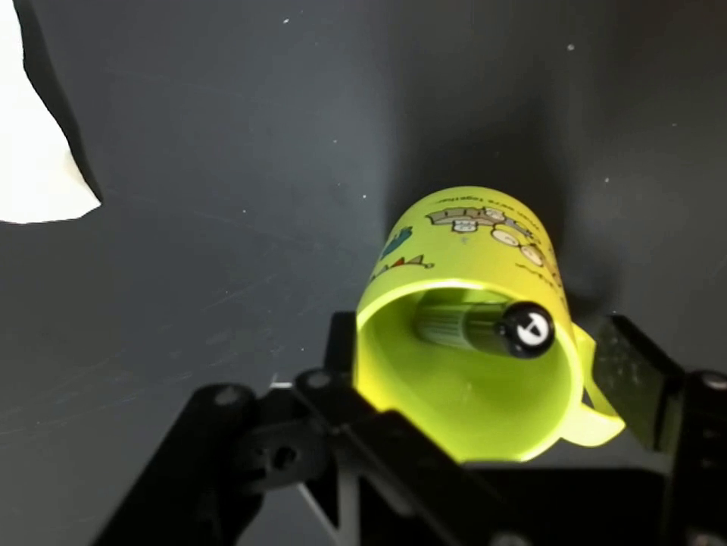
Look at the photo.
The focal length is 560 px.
Is it the surface at (307, 518) or the surface at (531, 145) that's farther from the camera? Format: JSON
Answer:
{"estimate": "surface at (307, 518)"}
What's the depth to the surface at (257, 316)? I need it in millimetres. A rough figure will do. Format: JSON
Answer:
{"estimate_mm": 328}
Tell me how far into the scene the surface at (239, 377) sits, measured from the camera. I need it in millimetres. A rough figure will do. Format: JSON
Answer:
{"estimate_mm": 354}
